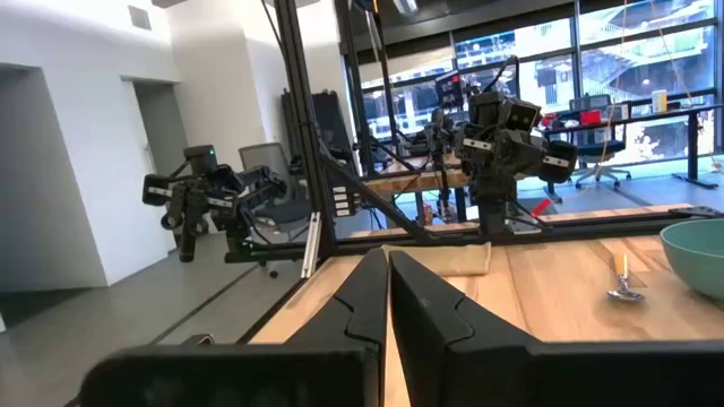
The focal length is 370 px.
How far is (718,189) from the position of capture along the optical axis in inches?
131.55

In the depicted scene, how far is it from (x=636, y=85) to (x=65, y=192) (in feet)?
21.16

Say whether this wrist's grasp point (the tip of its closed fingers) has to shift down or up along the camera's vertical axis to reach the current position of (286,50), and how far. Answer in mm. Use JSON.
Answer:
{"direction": "up", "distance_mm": 332}

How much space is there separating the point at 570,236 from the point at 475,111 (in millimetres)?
308

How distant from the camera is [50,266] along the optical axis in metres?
3.91

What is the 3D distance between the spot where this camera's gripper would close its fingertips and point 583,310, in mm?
457

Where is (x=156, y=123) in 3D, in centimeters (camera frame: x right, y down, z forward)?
(-259.6, -102.6, 467.9)

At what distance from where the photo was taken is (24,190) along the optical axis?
147.33 inches

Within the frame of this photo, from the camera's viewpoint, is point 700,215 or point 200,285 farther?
point 200,285

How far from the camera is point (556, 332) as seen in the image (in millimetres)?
424

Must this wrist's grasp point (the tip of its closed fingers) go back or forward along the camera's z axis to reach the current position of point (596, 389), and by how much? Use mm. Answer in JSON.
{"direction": "back", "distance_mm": 74}

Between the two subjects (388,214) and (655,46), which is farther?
(655,46)

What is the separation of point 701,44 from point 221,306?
5.77 meters

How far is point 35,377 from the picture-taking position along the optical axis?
92.86 inches

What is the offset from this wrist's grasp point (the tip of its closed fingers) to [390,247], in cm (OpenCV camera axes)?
(5.8, 7.6, 69.9)

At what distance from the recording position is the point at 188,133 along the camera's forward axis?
4841mm

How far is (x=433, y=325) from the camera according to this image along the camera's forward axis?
2.64 inches

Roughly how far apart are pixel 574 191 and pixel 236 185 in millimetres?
4164

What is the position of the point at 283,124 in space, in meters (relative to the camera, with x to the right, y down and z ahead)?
(-1.027, -1.066, 4.966)

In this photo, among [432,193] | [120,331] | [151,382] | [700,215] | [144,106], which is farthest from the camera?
[144,106]

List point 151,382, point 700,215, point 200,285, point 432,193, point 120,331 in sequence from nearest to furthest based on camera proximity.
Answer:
point 151,382 < point 700,215 < point 432,193 < point 120,331 < point 200,285

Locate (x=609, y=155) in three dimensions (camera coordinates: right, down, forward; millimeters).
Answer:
(2904, -563, 4238)

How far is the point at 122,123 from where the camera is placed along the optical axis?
4105 mm

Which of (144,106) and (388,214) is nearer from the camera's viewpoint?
(388,214)

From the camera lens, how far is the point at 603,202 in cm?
348.7

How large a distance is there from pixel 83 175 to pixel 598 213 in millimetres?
4417

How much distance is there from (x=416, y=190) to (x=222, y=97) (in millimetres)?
3610
